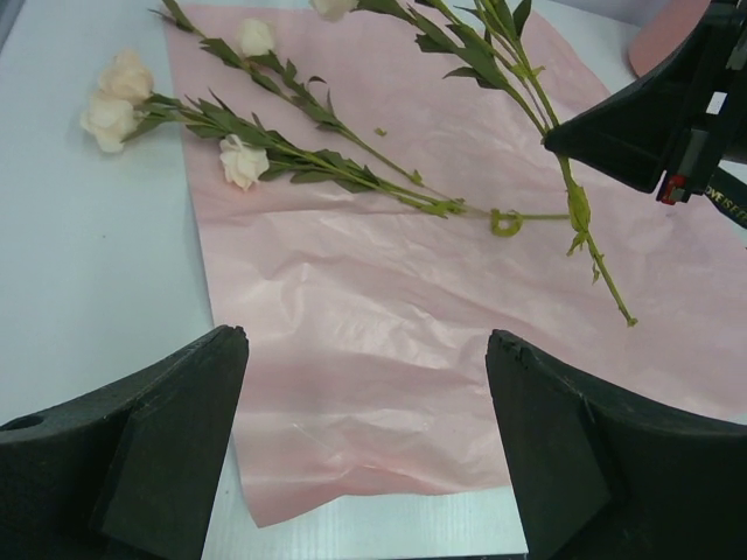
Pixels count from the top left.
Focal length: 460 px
### Does the TCP fall short of the pink paper near x=367, y=300 after 6.5 cm along its heading?
Yes

### Does the TCP fall short of the small cream rose near x=245, y=162 after 50 cm along its heading?
No

### How far to the left or right of where the gripper is pointing is the small cream rose near x=245, y=162 (cm)?
left 10

